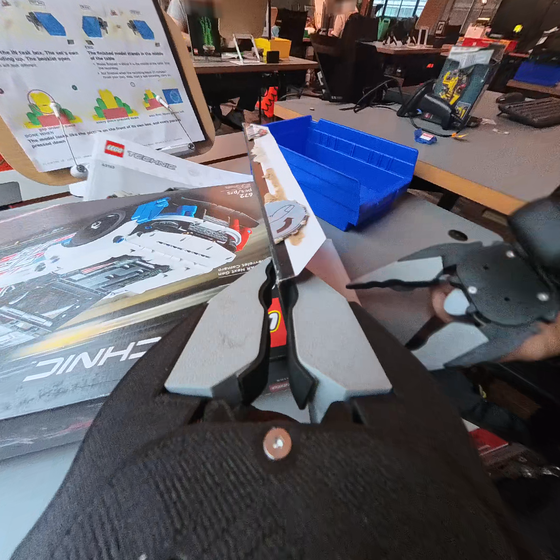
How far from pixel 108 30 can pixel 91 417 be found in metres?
0.560

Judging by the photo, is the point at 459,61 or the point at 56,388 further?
the point at 459,61

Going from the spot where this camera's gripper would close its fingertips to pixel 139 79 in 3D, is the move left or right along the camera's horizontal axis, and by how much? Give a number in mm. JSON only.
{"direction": "left", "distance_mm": 246}

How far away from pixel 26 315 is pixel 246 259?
6.90 inches

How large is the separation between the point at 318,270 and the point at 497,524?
278 mm

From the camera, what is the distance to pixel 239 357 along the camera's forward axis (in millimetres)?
73

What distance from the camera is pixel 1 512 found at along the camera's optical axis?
171mm

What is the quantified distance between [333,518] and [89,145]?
1.757 ft

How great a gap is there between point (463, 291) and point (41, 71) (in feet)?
2.023

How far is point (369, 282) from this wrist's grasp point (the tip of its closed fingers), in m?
0.154

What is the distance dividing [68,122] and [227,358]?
0.507 metres

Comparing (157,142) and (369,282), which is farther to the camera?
(157,142)

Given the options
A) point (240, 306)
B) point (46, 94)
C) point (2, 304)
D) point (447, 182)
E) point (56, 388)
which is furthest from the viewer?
point (447, 182)

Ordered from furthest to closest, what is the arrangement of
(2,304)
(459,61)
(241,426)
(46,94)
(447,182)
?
(459,61) > (447,182) > (46,94) > (2,304) > (241,426)

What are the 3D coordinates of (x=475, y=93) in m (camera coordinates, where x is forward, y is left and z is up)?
(0.628, -0.522, 0.499)

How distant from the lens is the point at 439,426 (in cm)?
5.6

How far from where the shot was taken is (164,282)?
0.671ft

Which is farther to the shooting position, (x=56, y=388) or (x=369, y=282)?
(x=369, y=282)

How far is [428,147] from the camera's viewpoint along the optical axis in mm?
573

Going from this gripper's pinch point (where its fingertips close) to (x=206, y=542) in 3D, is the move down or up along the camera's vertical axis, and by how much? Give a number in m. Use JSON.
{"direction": "down", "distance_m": 0.057}

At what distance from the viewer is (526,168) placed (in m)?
0.519

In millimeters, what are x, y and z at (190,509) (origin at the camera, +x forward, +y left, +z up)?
(41, 16, -40)

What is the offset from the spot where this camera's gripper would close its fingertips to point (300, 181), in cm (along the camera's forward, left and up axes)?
(28.9, -3.9, 17.0)

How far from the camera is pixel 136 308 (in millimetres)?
186

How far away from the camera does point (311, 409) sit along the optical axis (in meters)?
0.223

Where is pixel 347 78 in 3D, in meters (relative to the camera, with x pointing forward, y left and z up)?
(0.826, -0.237, 0.708)

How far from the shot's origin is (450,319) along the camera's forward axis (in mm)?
239
